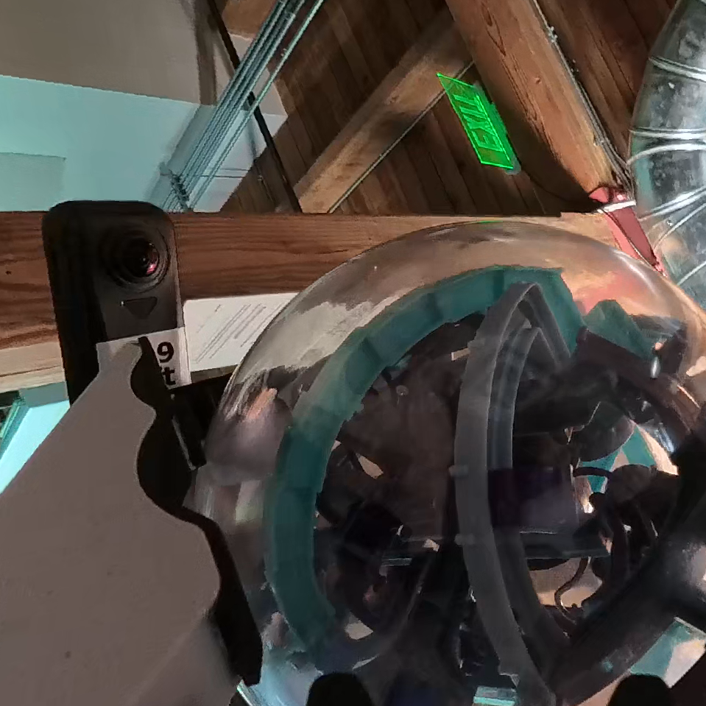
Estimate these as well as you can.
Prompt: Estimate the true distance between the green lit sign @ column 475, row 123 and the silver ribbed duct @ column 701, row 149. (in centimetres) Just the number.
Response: 97

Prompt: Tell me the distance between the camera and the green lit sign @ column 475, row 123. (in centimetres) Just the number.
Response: 215

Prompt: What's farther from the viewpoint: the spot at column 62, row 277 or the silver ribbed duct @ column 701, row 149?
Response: silver ribbed duct @ column 701, row 149

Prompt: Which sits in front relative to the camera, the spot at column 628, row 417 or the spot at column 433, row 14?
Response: spot at column 628, row 417

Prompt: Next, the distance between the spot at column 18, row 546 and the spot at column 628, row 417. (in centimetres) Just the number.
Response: 10

